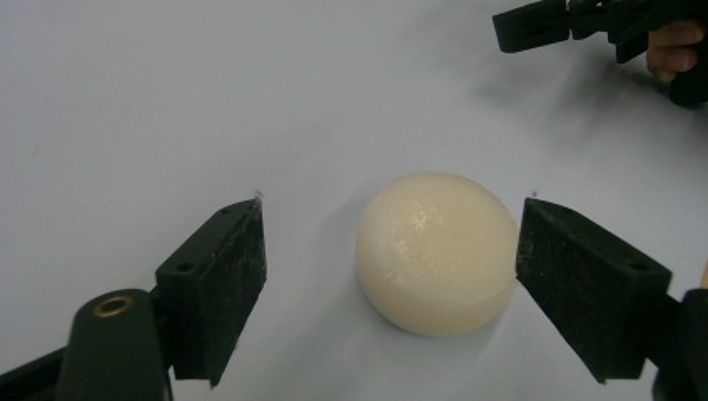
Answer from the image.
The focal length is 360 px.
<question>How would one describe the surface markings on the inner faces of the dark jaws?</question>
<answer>Small pale specks and scuffs</answer>
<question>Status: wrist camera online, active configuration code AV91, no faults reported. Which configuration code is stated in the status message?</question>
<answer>AV91</answer>
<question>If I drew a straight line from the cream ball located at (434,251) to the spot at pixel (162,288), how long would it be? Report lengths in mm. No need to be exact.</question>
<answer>92 mm.</answer>
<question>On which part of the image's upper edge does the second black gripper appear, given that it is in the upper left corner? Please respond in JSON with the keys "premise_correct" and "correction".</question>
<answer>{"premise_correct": false, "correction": "The second black gripper appears in the upper right corner, not the upper left."}</answer>
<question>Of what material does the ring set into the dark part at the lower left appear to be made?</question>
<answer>The ring appears to be made of a brass-coloured metal.</answer>
